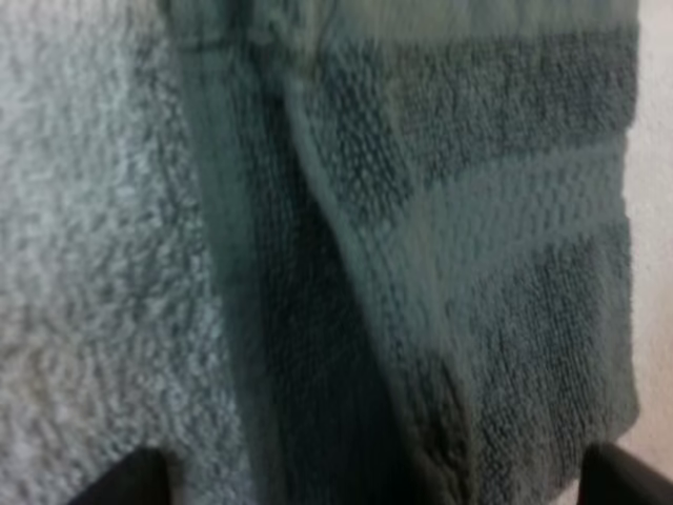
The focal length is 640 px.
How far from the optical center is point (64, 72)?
9.5cm

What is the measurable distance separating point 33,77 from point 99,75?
0.033 feet

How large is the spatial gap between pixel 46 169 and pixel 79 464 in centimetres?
4.7

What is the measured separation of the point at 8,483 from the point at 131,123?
5.8 cm

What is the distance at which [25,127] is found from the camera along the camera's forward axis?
0.303 feet

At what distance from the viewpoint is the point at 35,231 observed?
95mm

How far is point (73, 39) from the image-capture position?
0.10 m

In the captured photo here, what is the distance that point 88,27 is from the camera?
0.10 m

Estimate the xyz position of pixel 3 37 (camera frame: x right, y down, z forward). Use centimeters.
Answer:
(-4.8, -3.1, 8.8)

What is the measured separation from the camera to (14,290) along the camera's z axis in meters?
0.09

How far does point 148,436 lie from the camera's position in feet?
0.37

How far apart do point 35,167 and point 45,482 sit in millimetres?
48

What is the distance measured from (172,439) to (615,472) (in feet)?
0.25

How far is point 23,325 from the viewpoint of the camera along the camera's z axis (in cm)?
9.5

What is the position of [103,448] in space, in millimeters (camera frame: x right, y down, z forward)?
(-41, 31, 107)

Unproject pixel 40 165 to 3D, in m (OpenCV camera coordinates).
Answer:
(-0.045, -0.014, 0.094)

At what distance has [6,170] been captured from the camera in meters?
0.09

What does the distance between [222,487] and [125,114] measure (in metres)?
0.07
